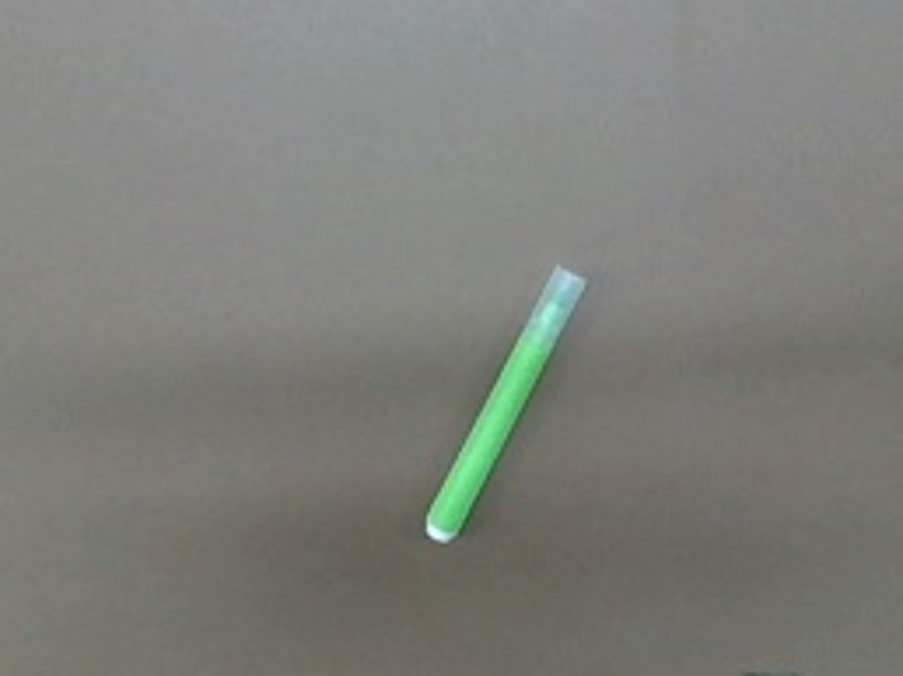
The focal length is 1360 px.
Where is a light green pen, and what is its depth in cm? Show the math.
Position in the image: (491, 432)
Edges: (435, 540), (570, 275)
Span in pixels = sqrt((570 - 435)**2 + (540 - 275)**2) = 297 px
Physical span ~ 13.1 cm
Depth = focal length * physical span / span in pixels = 1360 * 13.1 / 297 = 60.0 cm
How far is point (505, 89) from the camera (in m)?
0.58
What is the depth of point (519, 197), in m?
0.59
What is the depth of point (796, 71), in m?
0.58
